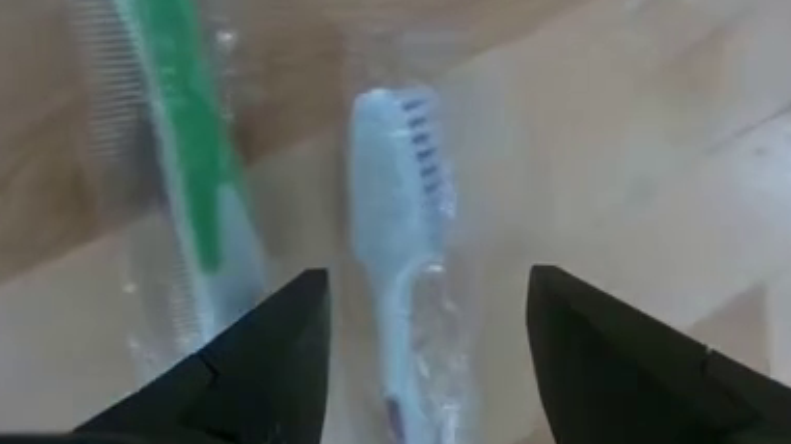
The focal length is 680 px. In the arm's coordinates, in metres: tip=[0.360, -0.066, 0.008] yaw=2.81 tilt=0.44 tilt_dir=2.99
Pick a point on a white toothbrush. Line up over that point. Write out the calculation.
White toothbrush: pixel (393, 239)
Spot straight below the gripper: (423, 280)
Error right in the picture ≈ -0.005 m
Error up in the picture ≈ 0.008 m
Picture right, in the arm's axes = (cos(yaw), sin(yaw)) = (cos(2.81), sin(2.81)) = (-0.946, 0.326)
Picture up, in the arm's axes = (-sin(yaw), cos(yaw)) = (-0.326, -0.946)
Move = error right · picture right + error up · picture up = -0.005 · (-0.946, 0.326) + 0.008 · (-0.326, -0.946) = (0.002, -0.009) m
New position = tip + move = (0.360, -0.066) + (0.002, -0.009) = (0.362, -0.075) m
Distance to move = √(0.002² + (-0.009)²) = 0.009 m
Lined up before the move (within 0.02 m)? 0.009 < 0.02, so yes
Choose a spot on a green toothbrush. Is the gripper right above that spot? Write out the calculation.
Green toothbrush: pixel (175, 88)
Spot straight below the gripper: (423, 280)
Error right in the picture ≈ -0.037 m
Error up in the picture ≈ 0.034 m
Picture right, in the arm's axes = (cos(yaw), sin(yaw)) = (cos(2.81), sin(2.81)) = (-0.946, 0.326)
Picture up, in the arm's axes = (-sin(yaw), cos(yaw)) = (-0.326, -0.946)
Move = error right · picture right + error up · picture up = -0.037 · (-0.946, 0.326) + 0.034 · (-0.326, -0.946) = (0.024, -0.044) m
New position = tip + move = (0.360, -0.066) + (0.024, -0.044) = (0.384, -0.110) m
Distance to move = √(0.024² + (-0.044)²) = 0.050 m
Lined up (within 0.02 m)? 0.050 ≥ 0.02, so no
